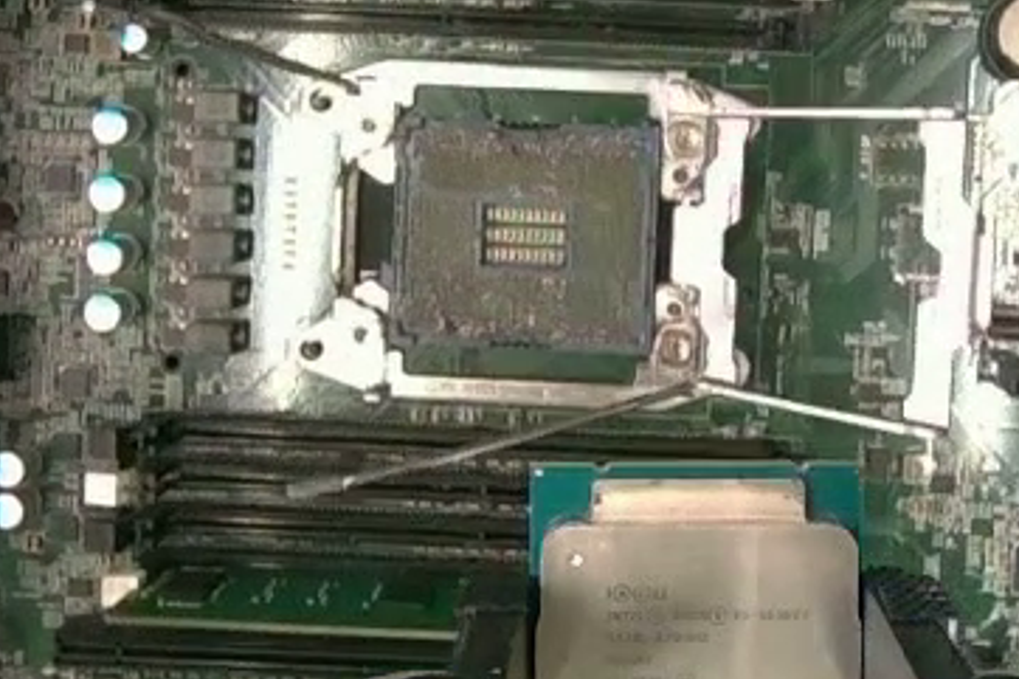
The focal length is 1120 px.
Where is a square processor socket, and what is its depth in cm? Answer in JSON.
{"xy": [524, 223], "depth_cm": 25.1}
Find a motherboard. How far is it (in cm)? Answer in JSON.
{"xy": [291, 167], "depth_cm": 25.2}
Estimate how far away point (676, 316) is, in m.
0.25
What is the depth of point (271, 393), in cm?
25.4
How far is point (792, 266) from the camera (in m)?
0.26
